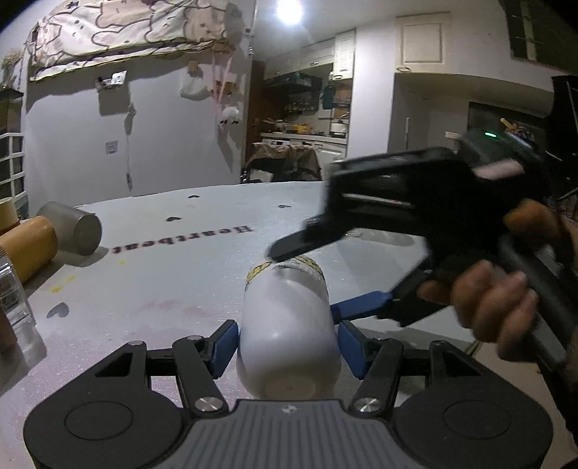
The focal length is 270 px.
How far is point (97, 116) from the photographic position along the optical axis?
2.712 ft

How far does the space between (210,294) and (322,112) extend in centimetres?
315.4

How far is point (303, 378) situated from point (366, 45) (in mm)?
2342

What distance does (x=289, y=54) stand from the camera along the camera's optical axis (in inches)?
94.51

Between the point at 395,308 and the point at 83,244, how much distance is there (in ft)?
1.24

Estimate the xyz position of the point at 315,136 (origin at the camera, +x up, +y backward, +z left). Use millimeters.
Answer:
(1195, -2346, -264)

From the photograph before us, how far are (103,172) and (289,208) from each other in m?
0.98

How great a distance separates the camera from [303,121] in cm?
310.8

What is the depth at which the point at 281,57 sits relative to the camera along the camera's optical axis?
8.314ft

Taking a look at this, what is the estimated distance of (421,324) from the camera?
23.7cm

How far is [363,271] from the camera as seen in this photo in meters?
0.32

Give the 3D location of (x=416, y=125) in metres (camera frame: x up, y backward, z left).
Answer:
(1.091, -1.753, -1.017)

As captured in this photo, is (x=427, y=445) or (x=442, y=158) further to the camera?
(x=442, y=158)

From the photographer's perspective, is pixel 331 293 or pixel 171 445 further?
pixel 331 293

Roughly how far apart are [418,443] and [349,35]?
257.6cm

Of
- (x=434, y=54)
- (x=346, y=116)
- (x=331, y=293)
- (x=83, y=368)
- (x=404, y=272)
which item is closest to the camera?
(x=83, y=368)

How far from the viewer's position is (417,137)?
180.7 centimetres

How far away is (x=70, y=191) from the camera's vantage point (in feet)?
2.94

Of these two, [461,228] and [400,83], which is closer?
[461,228]

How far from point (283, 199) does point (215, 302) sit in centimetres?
41.5

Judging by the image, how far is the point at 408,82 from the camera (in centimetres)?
151.9

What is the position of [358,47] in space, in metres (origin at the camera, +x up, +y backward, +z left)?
(1.742, -1.603, -0.570)

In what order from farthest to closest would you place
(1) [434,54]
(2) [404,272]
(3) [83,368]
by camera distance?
1. (1) [434,54]
2. (2) [404,272]
3. (3) [83,368]
